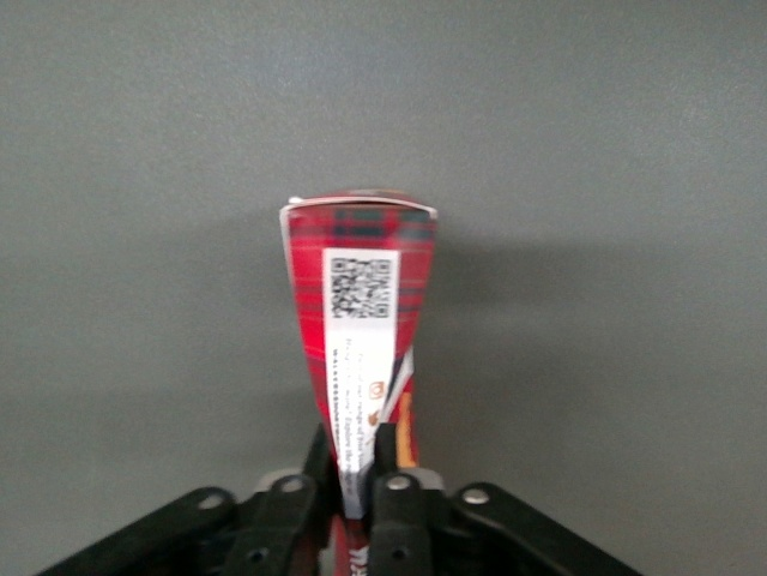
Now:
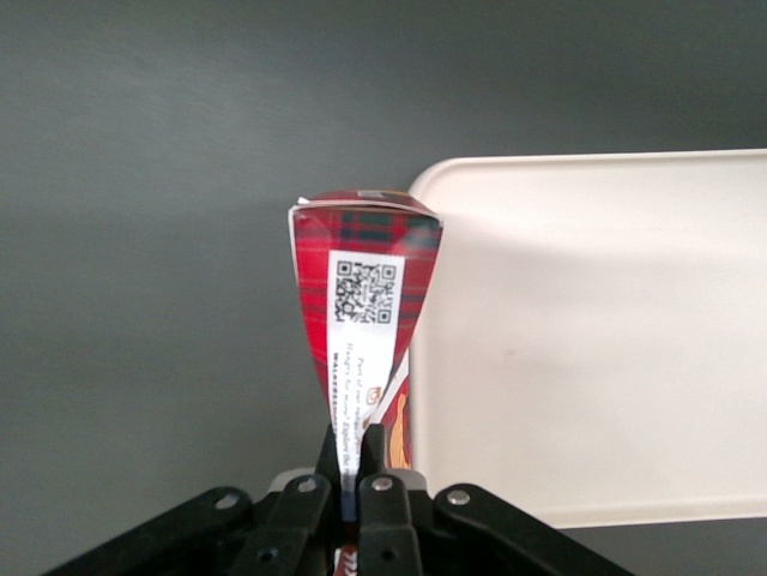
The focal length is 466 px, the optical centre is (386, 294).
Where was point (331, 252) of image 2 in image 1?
moved
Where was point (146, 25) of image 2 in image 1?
out of view
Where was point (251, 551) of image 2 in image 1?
on the gripper
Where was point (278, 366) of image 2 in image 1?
[744, 306]
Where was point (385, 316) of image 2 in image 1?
moved
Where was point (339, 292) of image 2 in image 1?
moved
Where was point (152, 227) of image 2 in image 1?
[609, 127]
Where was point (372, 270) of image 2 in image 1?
moved
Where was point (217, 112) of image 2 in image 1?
out of view
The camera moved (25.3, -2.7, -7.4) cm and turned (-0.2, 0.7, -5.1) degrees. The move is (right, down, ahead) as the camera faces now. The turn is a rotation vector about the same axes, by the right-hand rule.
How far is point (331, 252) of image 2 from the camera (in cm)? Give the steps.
Match in image 1: it moved, so can't triangulate
Depth ≈ 11.9 cm
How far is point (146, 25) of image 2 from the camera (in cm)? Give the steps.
Match in image 1: out of view, so can't triangulate
Depth ≈ 26.3 cm
